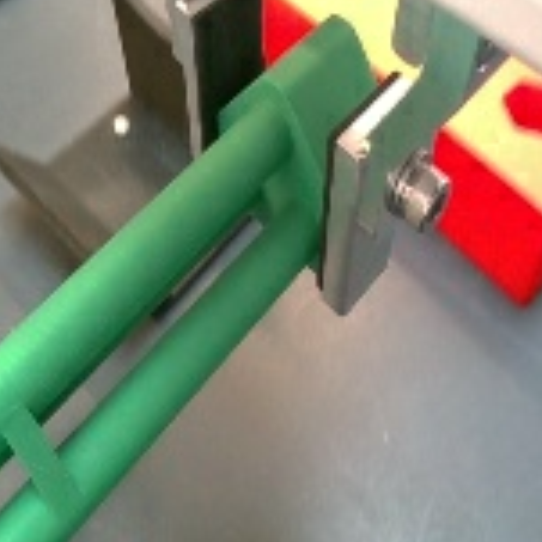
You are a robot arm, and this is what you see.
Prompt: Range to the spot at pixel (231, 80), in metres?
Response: 0.142

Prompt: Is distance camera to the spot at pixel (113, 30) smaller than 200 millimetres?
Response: no

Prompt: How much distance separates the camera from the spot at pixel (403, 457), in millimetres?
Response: 250

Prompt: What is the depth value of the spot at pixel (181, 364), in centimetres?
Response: 11.3

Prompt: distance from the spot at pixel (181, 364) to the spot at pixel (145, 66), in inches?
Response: 10.5

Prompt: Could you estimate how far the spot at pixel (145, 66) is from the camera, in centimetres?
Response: 34.9

